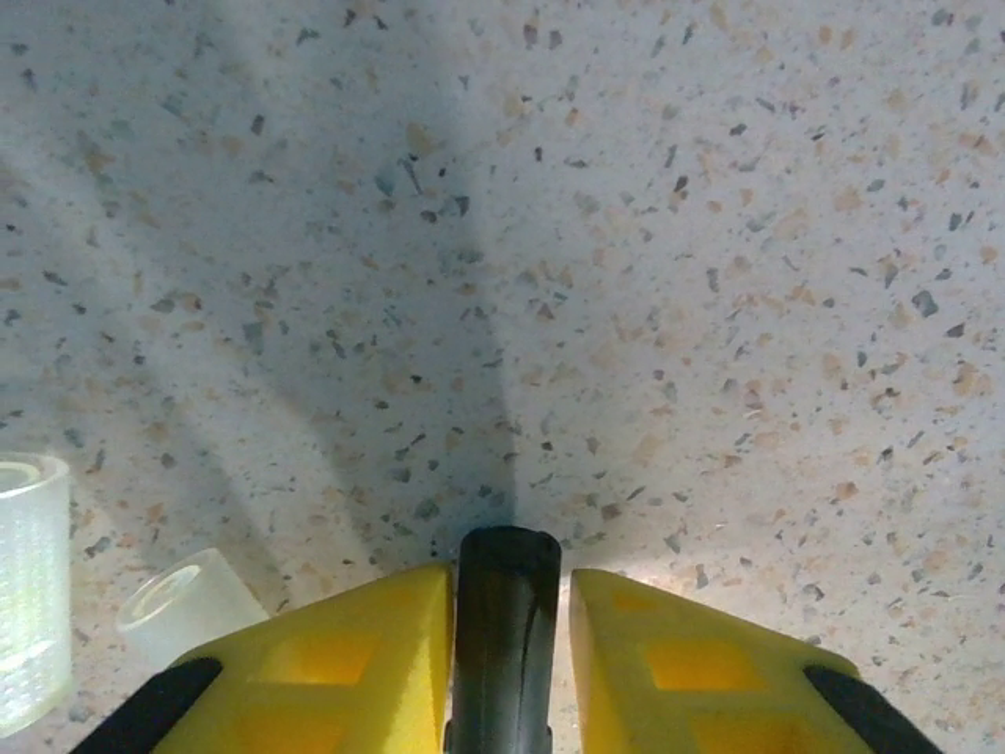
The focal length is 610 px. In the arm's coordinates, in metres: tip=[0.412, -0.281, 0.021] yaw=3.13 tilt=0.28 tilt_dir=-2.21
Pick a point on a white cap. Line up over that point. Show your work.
White cap: at (36, 674)
Spot straight below the gripper: (510, 600)
Offset right in the image ≈ -0.067 m
Offset up in the image ≈ -0.005 m
Image right, in the arm's axes = (cos(yaw), sin(yaw)) = (cos(3.13), sin(3.13)) = (-1.000, 0.012)
Image up, in the arm's axes = (-sin(yaw), cos(yaw)) = (-0.012, -1.000)
Move = offset right × image right + offset up × image up = -0.067 × (-1.000, 0.012) + (-0.005) × (-0.012, -1.000) = (0.067, 0.004) m
Goal = tip + move = (0.412, -0.281) + (0.067, 0.004) = (0.479, -0.277) m
Distance to move = √(0.067² + 0.004²) = 0.067 m
Lined up before the move (within 0.02 m)? 0.067 ≥ 0.02, so no
